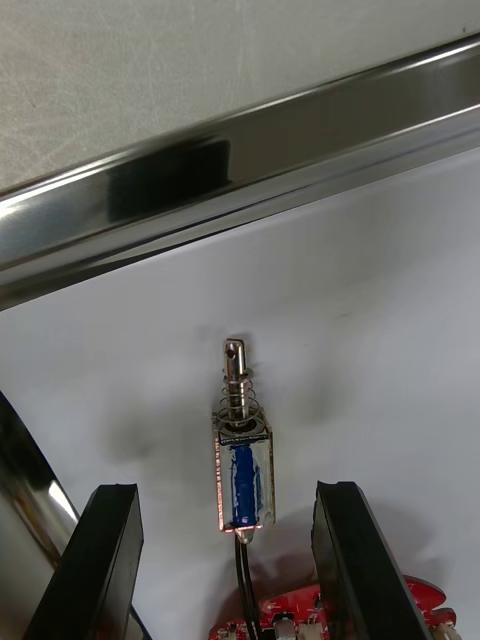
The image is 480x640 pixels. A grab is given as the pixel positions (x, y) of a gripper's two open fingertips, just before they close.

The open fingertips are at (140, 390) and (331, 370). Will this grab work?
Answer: No

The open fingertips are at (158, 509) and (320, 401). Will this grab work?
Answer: Yes

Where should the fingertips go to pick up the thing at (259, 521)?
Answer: [[169, 438], [304, 416]]

